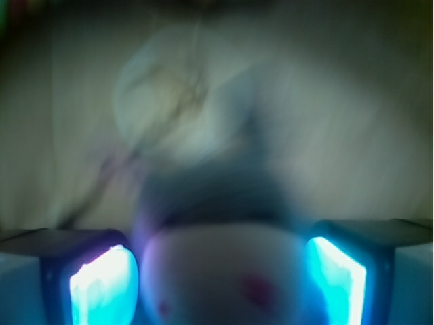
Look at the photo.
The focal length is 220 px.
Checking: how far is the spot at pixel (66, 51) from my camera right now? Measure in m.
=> The camera is 0.078 meters from the spot at pixel (66, 51).
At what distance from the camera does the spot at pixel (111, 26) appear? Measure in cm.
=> The spot at pixel (111, 26) sits about 7.8 centimeters away.
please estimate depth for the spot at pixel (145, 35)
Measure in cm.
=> Depth: 7.9 centimeters.
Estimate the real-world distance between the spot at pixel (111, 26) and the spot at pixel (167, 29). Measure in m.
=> approx 0.021 meters
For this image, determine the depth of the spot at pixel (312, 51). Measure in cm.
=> 7.3 centimeters or so.
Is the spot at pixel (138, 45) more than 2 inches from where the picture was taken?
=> Yes
